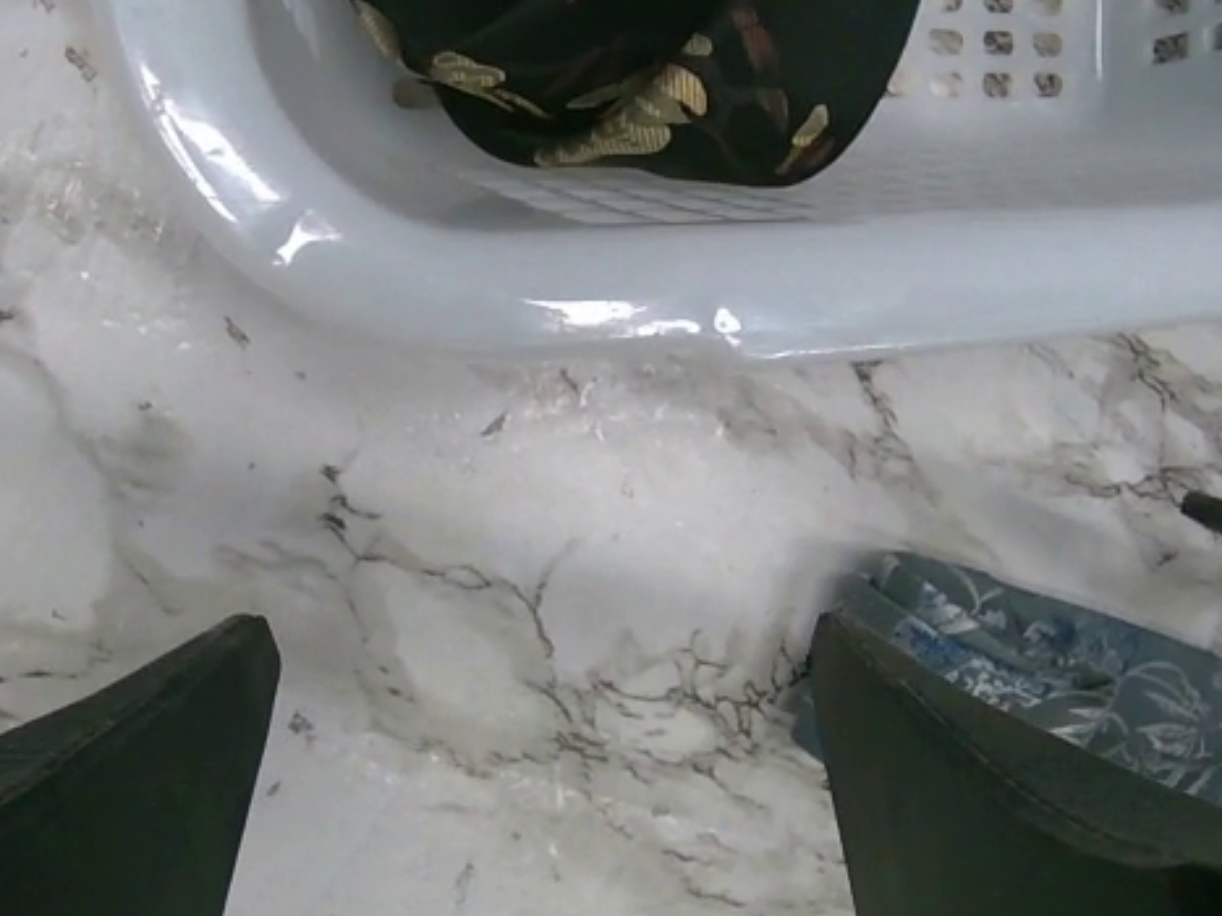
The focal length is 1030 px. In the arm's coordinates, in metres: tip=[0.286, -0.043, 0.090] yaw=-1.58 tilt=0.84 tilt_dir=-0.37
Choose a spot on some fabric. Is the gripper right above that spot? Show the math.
Fabric: at (681, 24)
Spot straight below the gripper: (427, 562)
Gap right in the picture: about 0.027 m
Gap up in the picture: about 0.092 m
Picture right, in the arm's axes = (cos(yaw), sin(yaw)) = (cos(-1.58), sin(-1.58)) = (-0.009, -1.000)
Picture up, in the arm's axes = (-sin(yaw), cos(yaw)) = (1.000, -0.009)
Move = gap right * picture right + gap up * picture up = 0.027 * (-0.009, -1.000) + 0.092 * (1.000, -0.009) = (0.092, -0.028) m
Target = tip + move = (0.286, -0.043) + (0.092, -0.028) = (0.378, -0.071) m
Distance to move = sqrt(0.092^2 + (-0.028)^2) = 0.096 m
Lined up (within 0.02 m)? 0.096 >= 0.02, so no
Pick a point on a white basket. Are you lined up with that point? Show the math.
White basket: at (1147, 119)
Spot straight below the gripper: (427, 562)
Gap right in the picture: about 0.173 m
Gap up in the picture: about 0.103 m
Picture right, in the arm's axes = (cos(yaw), sin(yaw)) = (cos(-1.58), sin(-1.58)) = (-0.009, -1.000)
Picture up, in the arm's axes = (-sin(yaw), cos(yaw)) = (1.000, -0.009)
Move = gap right * picture right + gap up * picture up = 0.173 * (-0.009, -1.000) + 0.103 * (1.000, -0.009) = (0.101, -0.174) m
Target = tip + move = (0.286, -0.043) + (0.101, -0.174) = (0.387, -0.217) m
Distance to move = sqrt(0.101^2 + (-0.174)^2) = 0.201 m
Lined up (within 0.02 m)? 0.201 >= 0.02, so no
